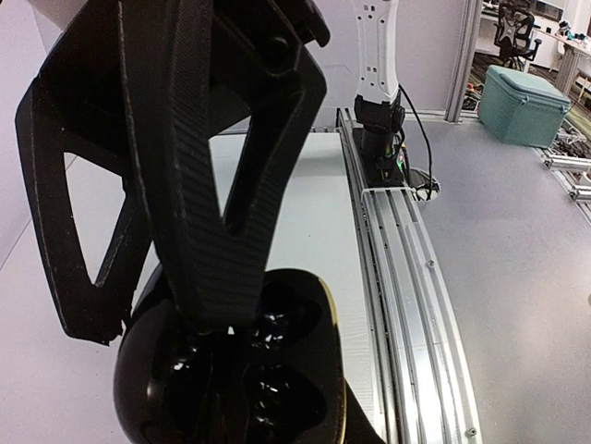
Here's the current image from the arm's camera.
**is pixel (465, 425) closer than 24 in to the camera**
yes

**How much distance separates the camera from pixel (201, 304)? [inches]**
1.7 in

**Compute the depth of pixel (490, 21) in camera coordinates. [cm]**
317.7 cm

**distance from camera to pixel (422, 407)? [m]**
0.291 m

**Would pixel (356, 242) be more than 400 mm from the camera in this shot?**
yes

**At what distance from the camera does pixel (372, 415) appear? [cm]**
29.8 cm

